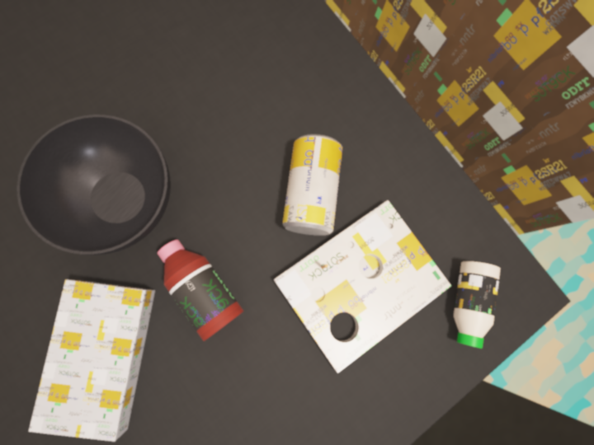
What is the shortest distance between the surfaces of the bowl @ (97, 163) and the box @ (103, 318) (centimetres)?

3.6cm

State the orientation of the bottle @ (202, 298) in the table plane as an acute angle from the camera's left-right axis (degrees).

53 deg

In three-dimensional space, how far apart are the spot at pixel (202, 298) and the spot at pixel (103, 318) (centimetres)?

12.2cm

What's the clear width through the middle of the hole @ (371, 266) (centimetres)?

3.3cm

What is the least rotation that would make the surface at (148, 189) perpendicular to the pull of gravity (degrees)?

32 deg

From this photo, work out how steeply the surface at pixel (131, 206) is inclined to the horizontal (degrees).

0 deg

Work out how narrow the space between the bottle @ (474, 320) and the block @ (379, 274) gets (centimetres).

1.0cm

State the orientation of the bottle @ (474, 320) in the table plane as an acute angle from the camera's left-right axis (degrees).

77 deg

